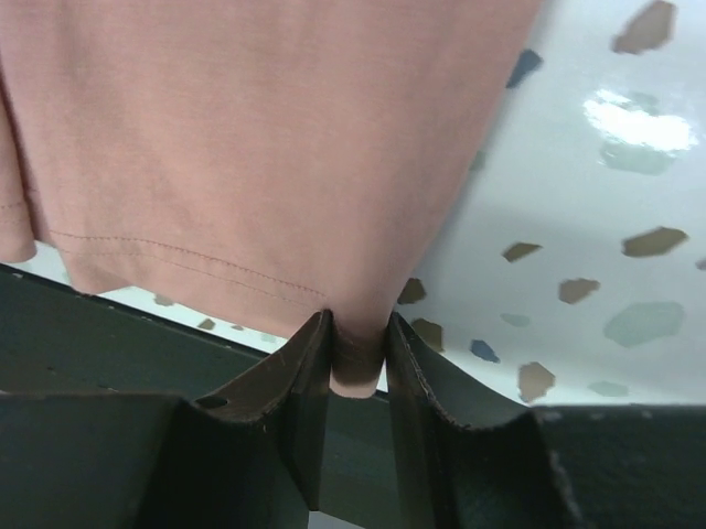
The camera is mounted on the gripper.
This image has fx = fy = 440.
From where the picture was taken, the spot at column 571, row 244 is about 4.6 inches away.
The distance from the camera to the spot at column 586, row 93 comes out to 3.7 inches.
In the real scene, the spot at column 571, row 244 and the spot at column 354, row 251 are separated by 2.4 inches, point to point.
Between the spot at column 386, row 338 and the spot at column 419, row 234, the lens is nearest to the spot at column 419, row 234.
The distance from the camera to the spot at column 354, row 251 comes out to 5.1 inches.
